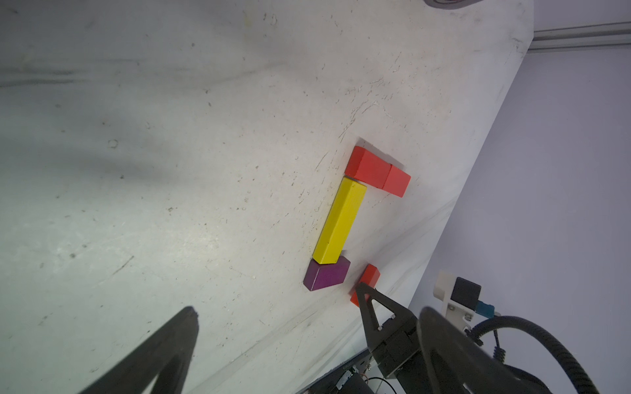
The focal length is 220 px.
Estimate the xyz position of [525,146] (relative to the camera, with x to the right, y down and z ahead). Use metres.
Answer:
(0.479, -0.100, 0.493)

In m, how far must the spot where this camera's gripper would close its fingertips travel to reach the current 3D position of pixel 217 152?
0.11

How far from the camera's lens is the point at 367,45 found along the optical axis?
190 mm

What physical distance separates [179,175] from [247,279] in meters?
0.10

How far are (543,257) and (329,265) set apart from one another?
0.52 metres

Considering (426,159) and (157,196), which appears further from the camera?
(426,159)

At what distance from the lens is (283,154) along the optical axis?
174 mm

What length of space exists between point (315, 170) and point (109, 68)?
0.470ft

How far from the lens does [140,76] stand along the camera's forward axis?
106 millimetres

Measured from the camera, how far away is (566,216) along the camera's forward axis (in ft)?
1.48

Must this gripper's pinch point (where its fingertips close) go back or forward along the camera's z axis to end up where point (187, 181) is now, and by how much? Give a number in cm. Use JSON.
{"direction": "forward", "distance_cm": 4.1}

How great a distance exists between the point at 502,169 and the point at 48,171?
701mm

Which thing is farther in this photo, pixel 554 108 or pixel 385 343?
pixel 554 108

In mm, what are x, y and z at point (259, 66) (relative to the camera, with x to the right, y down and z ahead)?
(-32, -75, 139)

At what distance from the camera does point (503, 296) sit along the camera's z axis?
1.646ft

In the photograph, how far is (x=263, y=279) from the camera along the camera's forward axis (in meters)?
0.21

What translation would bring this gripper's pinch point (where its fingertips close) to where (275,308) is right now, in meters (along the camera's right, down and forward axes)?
(-0.037, 0.062, 0.138)

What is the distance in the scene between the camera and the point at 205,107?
0.421 ft

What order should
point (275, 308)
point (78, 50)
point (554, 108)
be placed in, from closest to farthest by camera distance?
point (78, 50)
point (275, 308)
point (554, 108)

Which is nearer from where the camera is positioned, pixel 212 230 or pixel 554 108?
pixel 212 230

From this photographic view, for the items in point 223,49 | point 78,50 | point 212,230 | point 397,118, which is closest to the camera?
point 78,50

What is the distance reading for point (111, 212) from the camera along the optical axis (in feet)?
0.39

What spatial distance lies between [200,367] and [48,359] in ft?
0.34

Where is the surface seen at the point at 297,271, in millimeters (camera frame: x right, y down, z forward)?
(-14, 77, 236)

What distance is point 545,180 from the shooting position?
47.2 centimetres

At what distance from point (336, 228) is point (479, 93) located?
37.4 centimetres

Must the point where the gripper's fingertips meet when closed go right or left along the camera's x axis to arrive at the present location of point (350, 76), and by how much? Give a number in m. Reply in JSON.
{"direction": "right", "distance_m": 0.034}
